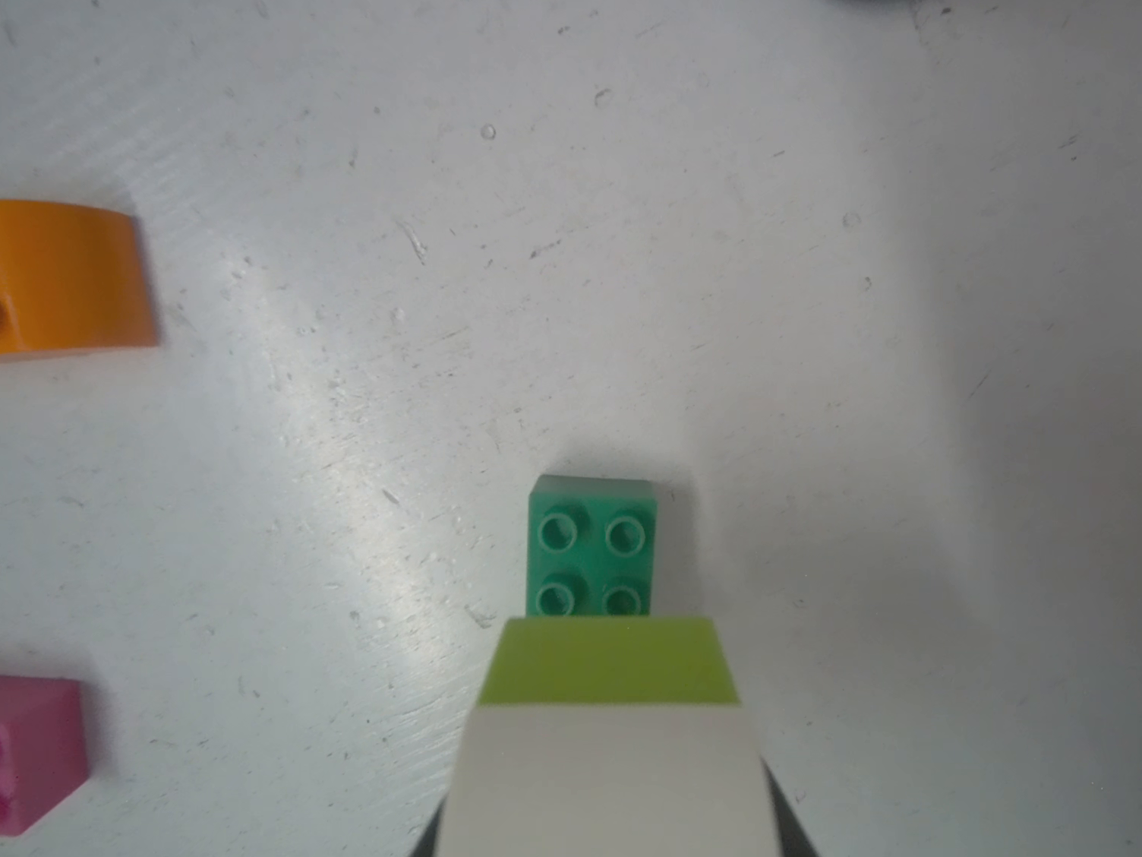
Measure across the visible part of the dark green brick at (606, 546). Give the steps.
Actual size ≈ 3.1 cm
Endpoints: (528, 545), (654, 548)
Size in pixels = √((654 - 528)² + (548 - 545)²) = 126 px
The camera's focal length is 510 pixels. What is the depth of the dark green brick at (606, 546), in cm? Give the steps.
Depth = focal length · actual size / size in pixels = 510 · 3.1 / 126 = 12.5 cm
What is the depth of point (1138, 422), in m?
0.140
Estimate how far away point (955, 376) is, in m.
0.138
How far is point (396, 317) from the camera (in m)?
0.135
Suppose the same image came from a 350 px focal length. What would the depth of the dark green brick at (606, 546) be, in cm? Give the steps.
Depth = focal length · actual size / size in pixels = 350 · 3.1 / 126 = 8.6 cm
